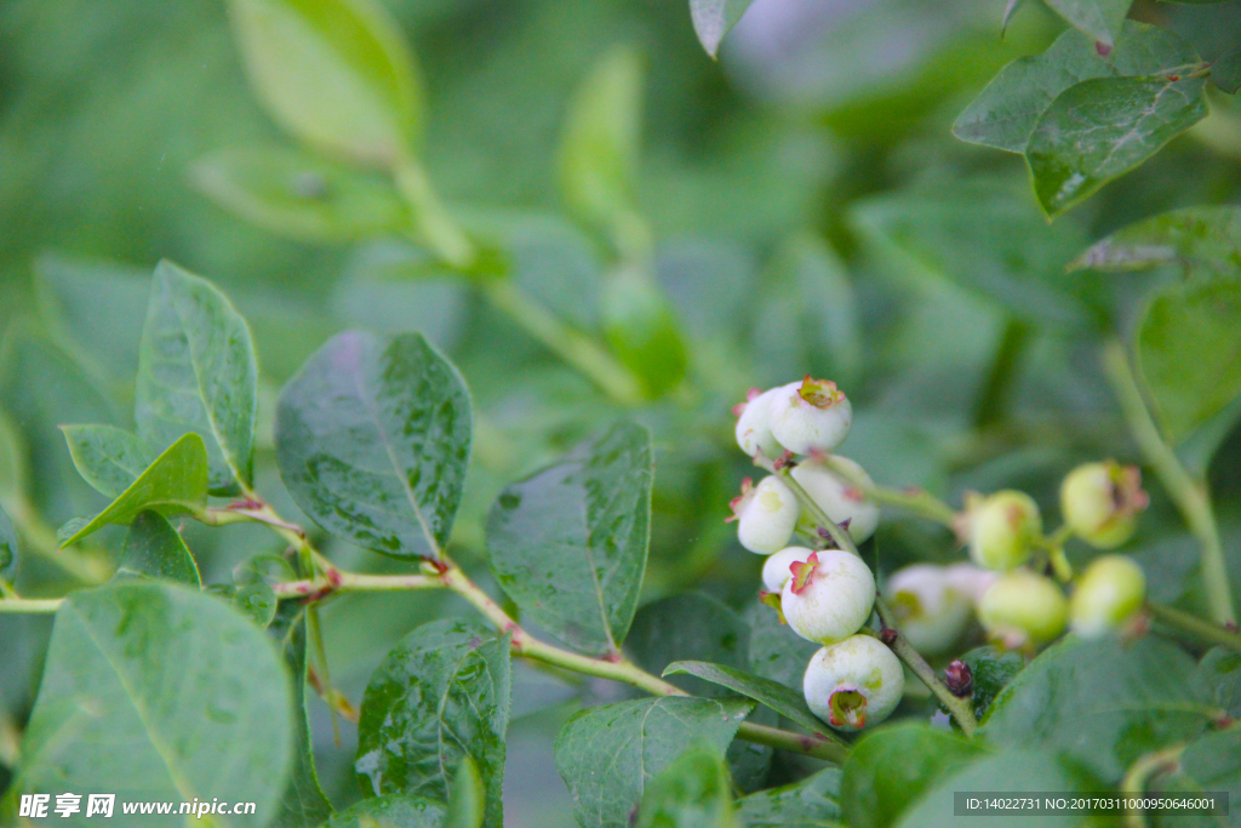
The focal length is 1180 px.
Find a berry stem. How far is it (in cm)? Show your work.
Position in the image: (885, 612)
Edge pixels: (759, 461), (972, 734)
Apparent size = √((972 − 759)² + (734 − 461)²) = 346 px
Physical size ≈ 4.1 cm
Distance = focal length × physical size / apparent size = 1180 × 4.1 / 346 = 14.0 cm
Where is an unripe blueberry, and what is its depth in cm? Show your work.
Position in the image: (855, 683)
Edge pixels: (806, 697), (902, 669)
Apparent size = √((902 − 806)² + (697 − 669)²) = 100 px
Physical size ≈ 1.2 cm
Distance = focal length × physical size / apparent size = 1180 × 1.2 / 100 = 14.2 cm
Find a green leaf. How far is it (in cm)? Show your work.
Position in the image: (159, 703)
Edge pixels: (45, 678), (291, 730)
Apparent size = √((291 − 45)² + (730 − 678)²) = 251 px
Physical size ≈ 2.8 cm
Distance = focal length × physical size / apparent size = 1180 × 2.8 / 251 = 13.2 cm
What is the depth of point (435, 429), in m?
0.172
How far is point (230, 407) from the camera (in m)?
0.166
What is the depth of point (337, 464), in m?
0.172
